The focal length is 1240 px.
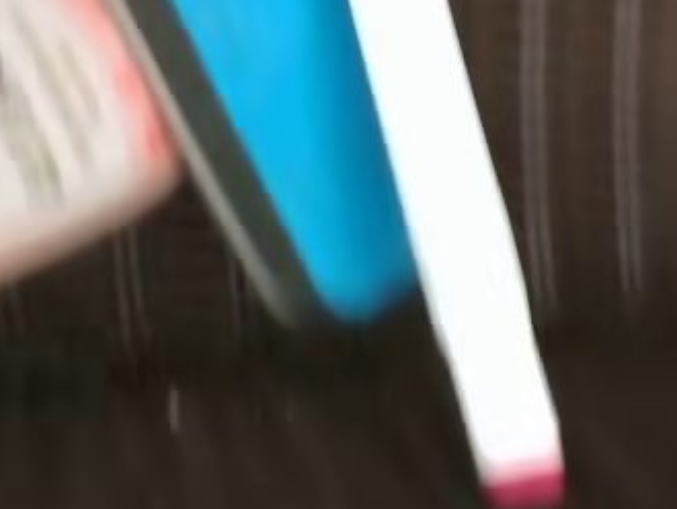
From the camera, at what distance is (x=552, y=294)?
0.874ft

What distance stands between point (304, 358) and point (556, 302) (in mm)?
56

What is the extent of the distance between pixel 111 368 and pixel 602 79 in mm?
118

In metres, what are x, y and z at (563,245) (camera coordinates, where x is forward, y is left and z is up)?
(0.266, -0.048, 0.002)

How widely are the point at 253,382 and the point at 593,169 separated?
0.085m

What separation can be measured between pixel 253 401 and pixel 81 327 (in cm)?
3.7

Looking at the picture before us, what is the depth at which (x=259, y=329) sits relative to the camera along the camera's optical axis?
253 millimetres

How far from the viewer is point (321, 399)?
0.254 meters

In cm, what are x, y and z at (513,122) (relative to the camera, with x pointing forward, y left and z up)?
(26.1, -3.7, 2.8)

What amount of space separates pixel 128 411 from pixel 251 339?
0.028 m

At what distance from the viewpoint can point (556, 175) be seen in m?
0.264

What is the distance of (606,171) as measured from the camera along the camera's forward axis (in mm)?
266

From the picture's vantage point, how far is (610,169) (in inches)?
10.48

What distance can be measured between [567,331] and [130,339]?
9.3 centimetres

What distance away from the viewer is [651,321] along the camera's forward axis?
0.272m

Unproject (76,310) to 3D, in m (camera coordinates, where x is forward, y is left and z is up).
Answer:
(0.246, 0.051, -0.011)

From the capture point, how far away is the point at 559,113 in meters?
0.262

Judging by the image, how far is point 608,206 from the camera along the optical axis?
10.51 inches
